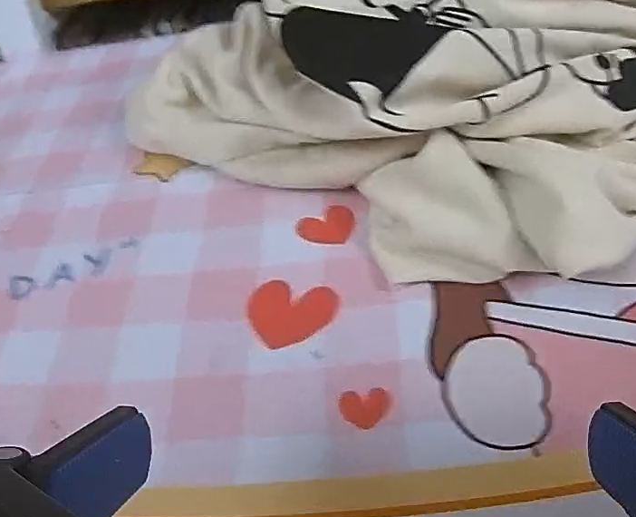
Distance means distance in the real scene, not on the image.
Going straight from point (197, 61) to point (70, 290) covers 12.6 centimeters.
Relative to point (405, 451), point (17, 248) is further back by 10.0 centimeters.
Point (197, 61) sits 32.0 centimeters from the camera.
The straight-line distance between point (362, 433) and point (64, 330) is 12.8 centimeters.
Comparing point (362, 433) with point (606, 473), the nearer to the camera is point (606, 473).
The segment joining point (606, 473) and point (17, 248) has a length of 27.4 centimeters.
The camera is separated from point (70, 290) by 27.6 centimeters.
